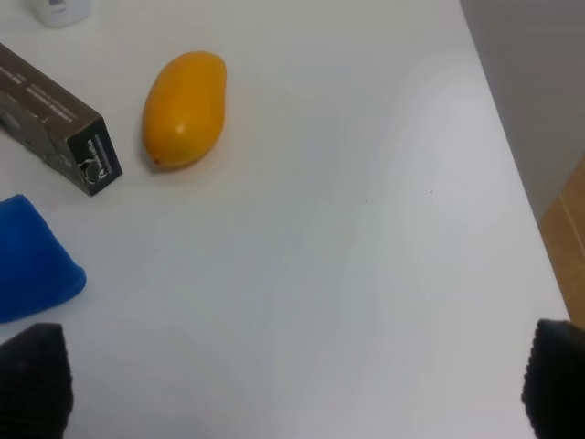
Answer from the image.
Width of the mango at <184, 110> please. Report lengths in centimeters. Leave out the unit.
6.7
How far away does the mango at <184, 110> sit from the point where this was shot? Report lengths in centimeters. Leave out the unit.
43.9
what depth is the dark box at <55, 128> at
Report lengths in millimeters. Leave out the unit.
406
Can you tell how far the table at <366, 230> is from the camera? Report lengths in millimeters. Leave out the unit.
439
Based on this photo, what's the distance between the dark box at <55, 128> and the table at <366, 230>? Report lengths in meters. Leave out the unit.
0.246
